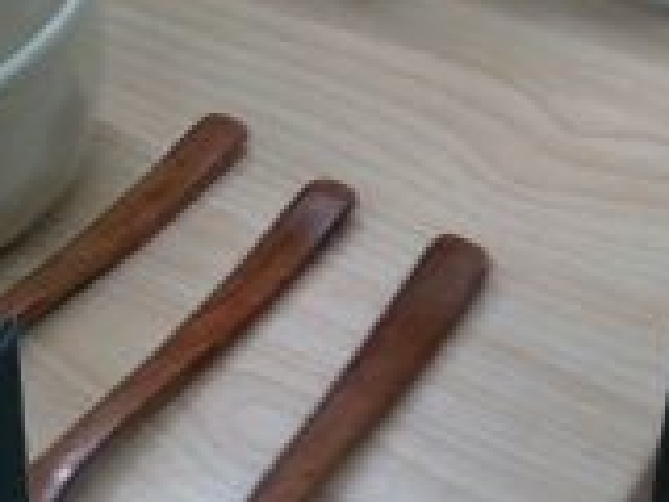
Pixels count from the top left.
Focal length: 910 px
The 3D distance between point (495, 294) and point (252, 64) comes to 11.1 centimeters.
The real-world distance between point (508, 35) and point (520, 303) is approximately 10.3 centimeters.
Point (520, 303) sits 21.4 centimeters from the camera.
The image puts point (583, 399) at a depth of 19.6 centimeters.
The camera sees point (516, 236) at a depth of 22.8 centimeters.
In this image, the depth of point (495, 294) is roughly 21.6 centimeters.
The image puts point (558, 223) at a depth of 23.0 centimeters.
